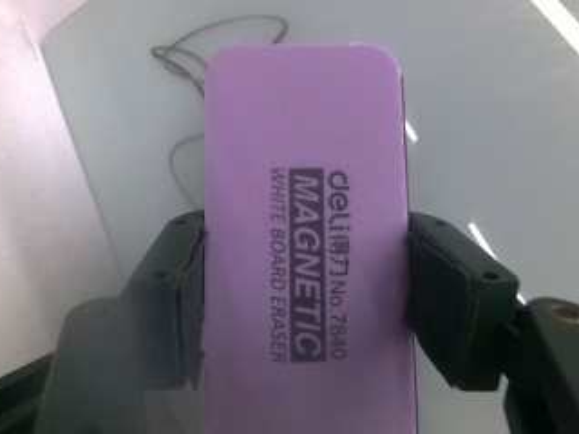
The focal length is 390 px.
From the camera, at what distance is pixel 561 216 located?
113 millimetres

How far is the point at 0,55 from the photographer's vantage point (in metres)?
0.148

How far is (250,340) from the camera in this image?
78mm

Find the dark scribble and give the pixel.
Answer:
(198, 89)

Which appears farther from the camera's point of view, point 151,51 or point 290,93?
point 151,51

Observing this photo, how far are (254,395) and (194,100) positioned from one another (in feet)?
0.345

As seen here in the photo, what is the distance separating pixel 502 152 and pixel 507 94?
0.018 meters

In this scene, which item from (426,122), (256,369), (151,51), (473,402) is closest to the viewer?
(256,369)

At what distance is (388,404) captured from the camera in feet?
0.257

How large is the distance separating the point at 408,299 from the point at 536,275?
5.5cm

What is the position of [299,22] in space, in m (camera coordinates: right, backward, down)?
(0.003, -0.136, -0.067)

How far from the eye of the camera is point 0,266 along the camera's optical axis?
11.4cm

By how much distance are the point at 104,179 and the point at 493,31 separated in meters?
0.142

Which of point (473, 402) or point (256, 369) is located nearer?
point (256, 369)

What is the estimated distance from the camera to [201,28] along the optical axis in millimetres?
144

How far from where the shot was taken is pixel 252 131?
84 mm

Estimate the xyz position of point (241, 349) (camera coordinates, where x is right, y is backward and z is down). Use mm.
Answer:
(-10, -78, 27)

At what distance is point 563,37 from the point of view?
0.117 m
